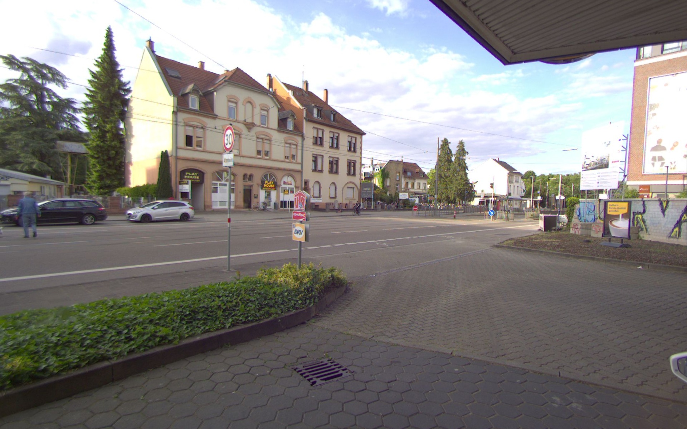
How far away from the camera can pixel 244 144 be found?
38325mm

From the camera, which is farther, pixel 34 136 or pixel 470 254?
pixel 34 136

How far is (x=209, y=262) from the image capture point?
9.77 metres

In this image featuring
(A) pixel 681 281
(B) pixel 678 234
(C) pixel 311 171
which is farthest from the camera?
(C) pixel 311 171

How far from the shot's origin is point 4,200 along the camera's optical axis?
2188 cm

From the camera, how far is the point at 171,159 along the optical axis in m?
32.5

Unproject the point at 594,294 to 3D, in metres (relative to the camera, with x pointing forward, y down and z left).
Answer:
(6.12, 1.30, -4.31)

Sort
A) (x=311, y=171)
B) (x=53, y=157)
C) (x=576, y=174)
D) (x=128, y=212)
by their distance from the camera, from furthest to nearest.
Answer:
1. (x=53, y=157)
2. (x=311, y=171)
3. (x=128, y=212)
4. (x=576, y=174)

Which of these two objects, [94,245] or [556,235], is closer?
[94,245]

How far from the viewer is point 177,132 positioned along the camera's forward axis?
108 ft

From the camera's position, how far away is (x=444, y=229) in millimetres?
21666

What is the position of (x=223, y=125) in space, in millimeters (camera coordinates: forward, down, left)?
(8329, -2082, 2899)

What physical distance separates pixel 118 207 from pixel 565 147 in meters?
49.9

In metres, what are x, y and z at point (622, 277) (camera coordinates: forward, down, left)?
(7.52, 1.24, -5.89)

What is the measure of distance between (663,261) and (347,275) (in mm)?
7552

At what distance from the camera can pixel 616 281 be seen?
281 inches

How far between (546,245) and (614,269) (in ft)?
12.4

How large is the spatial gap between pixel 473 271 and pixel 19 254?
12132 mm

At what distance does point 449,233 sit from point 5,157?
75.0 meters

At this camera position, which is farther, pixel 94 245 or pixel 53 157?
pixel 53 157

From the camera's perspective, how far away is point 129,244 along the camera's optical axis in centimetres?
1195

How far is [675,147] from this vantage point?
101 feet

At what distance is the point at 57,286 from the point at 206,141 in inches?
1219
